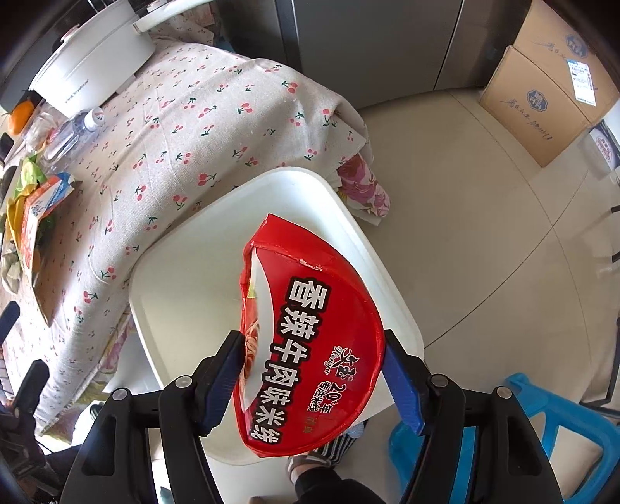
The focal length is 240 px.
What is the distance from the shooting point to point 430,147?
0.481 m

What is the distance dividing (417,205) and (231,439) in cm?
50.7

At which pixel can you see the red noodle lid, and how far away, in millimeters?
(310,360), 97 millimeters

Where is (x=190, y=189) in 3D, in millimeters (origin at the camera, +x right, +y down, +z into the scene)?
(-95, -65, 161)

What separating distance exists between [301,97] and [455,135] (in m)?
0.566

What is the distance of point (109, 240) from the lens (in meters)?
0.146

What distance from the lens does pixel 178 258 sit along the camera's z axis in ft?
0.701

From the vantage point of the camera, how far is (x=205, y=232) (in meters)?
0.211

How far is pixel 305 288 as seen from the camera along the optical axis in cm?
9.4

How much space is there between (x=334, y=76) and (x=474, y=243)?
451 millimetres

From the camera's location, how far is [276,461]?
0.383 meters

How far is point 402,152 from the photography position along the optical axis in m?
0.480

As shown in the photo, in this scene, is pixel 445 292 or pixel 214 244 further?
pixel 445 292

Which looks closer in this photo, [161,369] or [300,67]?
[161,369]

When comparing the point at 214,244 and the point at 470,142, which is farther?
the point at 470,142

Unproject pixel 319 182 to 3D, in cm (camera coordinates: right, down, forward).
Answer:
(0.6, -7.6, 19.2)

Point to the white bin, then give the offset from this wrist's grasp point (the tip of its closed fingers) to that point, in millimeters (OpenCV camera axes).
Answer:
(181, 271), offset (-140, -38, 100)

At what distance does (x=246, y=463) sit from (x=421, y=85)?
2.608ft

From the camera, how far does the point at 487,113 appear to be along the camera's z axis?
50.0cm

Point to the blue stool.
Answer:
(550,434)
